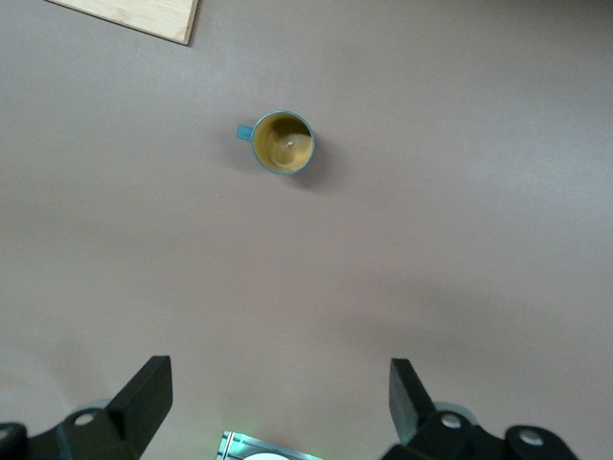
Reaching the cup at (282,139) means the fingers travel 3 cm to the left, 15 cm up and 42 cm forward.
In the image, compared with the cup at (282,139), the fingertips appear lower.
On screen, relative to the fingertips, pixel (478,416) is lower.
